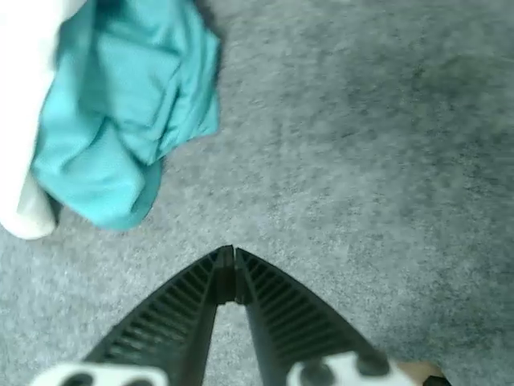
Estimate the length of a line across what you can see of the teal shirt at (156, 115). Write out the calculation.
True span: about 9.7 cm
Edges: (46, 97), (217, 125)
Span in pixels = sqrt((217 - 46)^2 + (125 - 97)^2) = 173 px
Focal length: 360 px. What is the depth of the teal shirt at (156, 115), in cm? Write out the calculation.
Distance from the camera = focal length * true span / span in pixels = 360 * 9.7 / 173 = 20.2 cm
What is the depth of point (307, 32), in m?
0.225
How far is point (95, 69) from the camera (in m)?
0.200
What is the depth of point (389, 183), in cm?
23.5
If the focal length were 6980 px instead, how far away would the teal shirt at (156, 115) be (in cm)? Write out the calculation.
Distance from the camera = focal length * true span / span in pixels = 6980 * 9.7 / 173 = 391.4 cm
